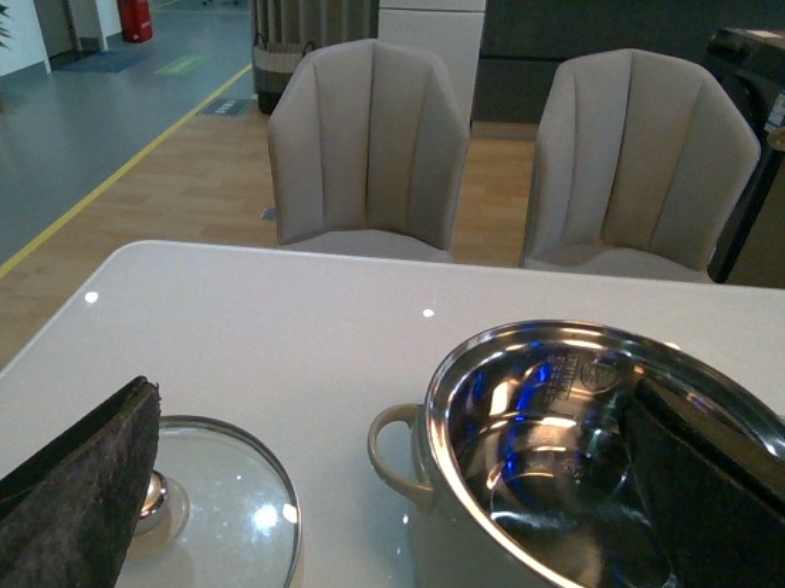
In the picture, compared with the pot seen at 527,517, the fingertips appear higher.
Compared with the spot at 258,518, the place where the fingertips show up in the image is higher.
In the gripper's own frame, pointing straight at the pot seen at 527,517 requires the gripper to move down.
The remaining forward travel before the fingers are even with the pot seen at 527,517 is 202 mm.
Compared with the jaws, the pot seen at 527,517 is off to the right.
